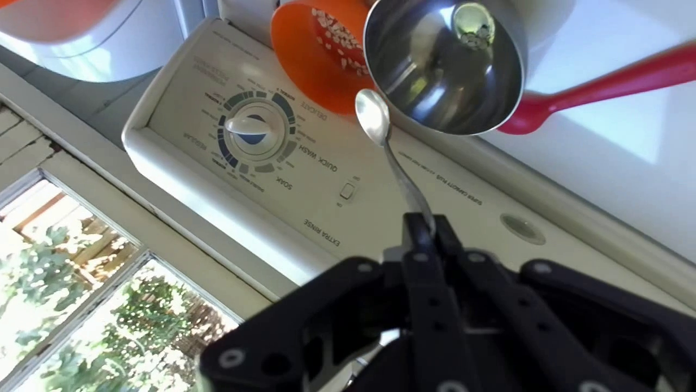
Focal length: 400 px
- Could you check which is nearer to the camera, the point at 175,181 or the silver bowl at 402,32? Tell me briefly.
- It looks like the silver bowl at 402,32 is nearer.
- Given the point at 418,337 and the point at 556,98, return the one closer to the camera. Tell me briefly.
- That's the point at 418,337.
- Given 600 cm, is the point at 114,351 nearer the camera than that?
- yes
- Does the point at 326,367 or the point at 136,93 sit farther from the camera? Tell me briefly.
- The point at 136,93 is the more distant one.
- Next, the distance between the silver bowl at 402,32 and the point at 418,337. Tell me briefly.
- Close to 28 cm.
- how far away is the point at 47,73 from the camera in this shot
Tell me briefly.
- About 76 cm from the camera.
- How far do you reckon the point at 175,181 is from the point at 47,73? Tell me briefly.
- That's roughly 55 cm.
